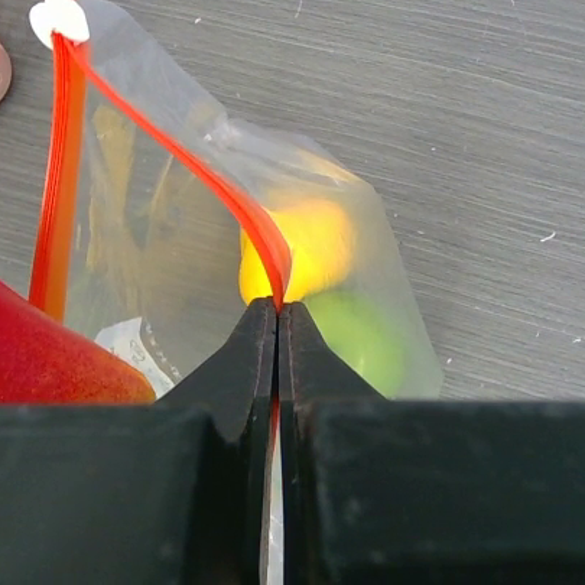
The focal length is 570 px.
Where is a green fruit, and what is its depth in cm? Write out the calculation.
Pixel: (356, 331)
Endpoints: (320, 293), (403, 376)
Apparent size = √((403 − 320)² + (376 − 293)²) = 117 px
True size ≈ 8.1 cm
Distance from the camera = focal length × true size / apparent size = 570 × 8.1 / 117 = 39.5 cm
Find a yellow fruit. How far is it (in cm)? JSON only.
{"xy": [317, 230], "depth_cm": 37.7}
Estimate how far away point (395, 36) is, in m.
0.44
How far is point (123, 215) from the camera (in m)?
0.42
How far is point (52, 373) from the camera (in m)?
0.11
